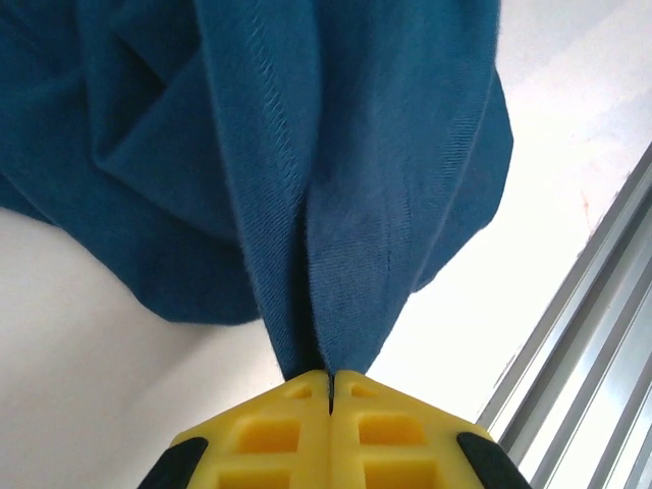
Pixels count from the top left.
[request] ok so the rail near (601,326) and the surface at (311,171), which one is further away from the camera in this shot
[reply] The rail near (601,326).
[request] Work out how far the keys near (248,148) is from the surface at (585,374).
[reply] Not in view.
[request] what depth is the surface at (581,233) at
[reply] 0.233 metres.
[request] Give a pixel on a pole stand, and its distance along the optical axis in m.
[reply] Not in view.
